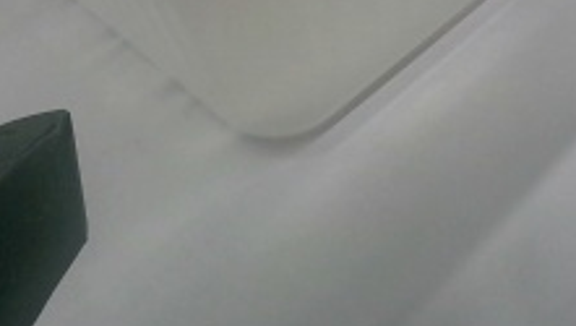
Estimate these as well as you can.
distance camera the spot at (259, 316)
(Unit: cm)
14.8

What is the distance between the camera and the spot at (465, 272) (cm)?
14.4

How much depth separates the spot at (525, 204) from the spot at (371, 79) (cm)?
2.8

What's the depth to the spot at (358, 173) (cm)?
17.1

is the spot at (566, 194) more distant from the lens than the spot at (543, 19)
no

